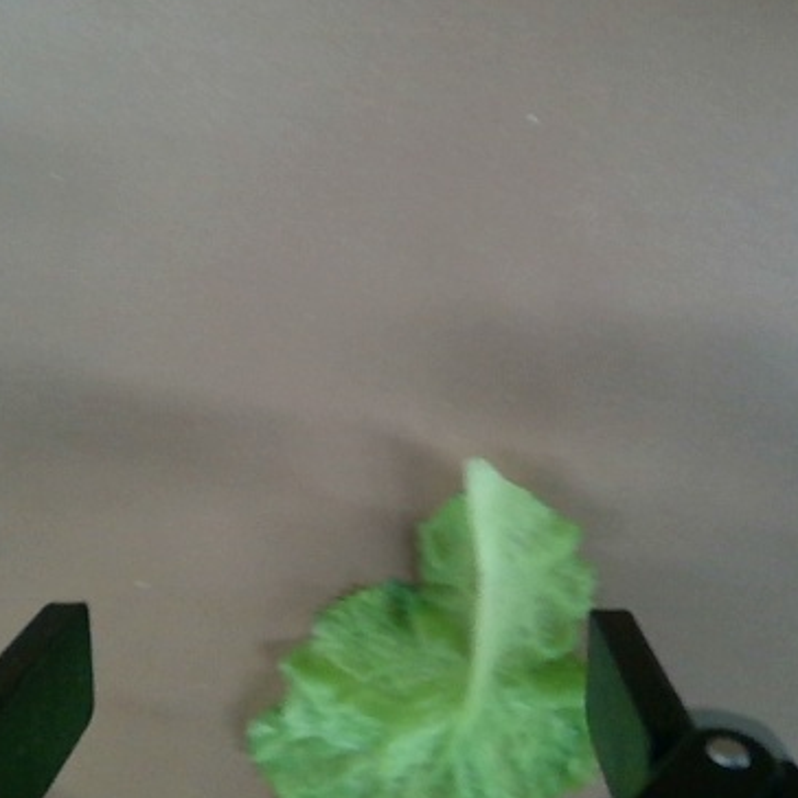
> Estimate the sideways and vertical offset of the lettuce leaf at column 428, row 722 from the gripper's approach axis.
2.0 centimeters to the right, 8.0 centimeters down.
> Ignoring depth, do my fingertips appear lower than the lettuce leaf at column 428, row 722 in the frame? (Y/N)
N.
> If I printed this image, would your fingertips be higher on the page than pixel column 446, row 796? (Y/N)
Y.
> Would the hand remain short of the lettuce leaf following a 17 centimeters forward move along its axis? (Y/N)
N.
